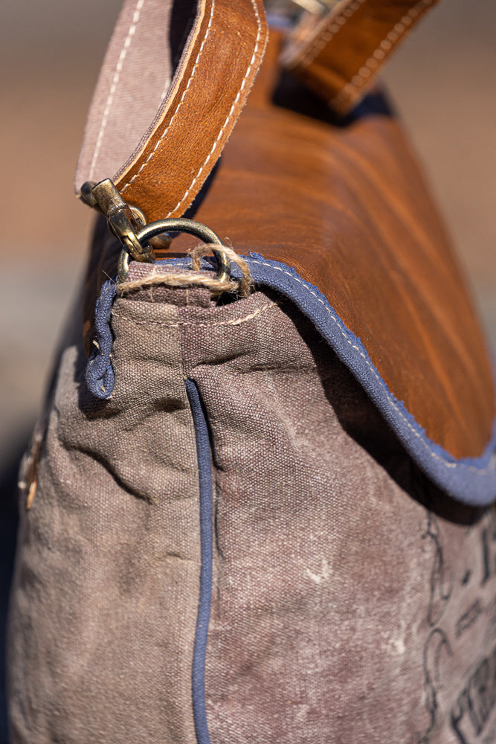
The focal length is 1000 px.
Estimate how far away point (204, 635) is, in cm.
36.6
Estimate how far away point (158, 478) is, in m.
0.362
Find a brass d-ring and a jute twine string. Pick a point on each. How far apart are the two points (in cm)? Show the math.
Brass d-ring: pixel (177, 228), depth ≈ 33.9 cm
Jute twine string: pixel (196, 277), depth ≈ 32.5 cm
Difference across the image ≈ 1.9 cm
Depth difference = 33.9 − 32.5 = 1.4 cm
Total distance = √(difference across the image² + depth difference²) = √(1.9² + 1.4²) = 2.4 cm
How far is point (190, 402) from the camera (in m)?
0.346
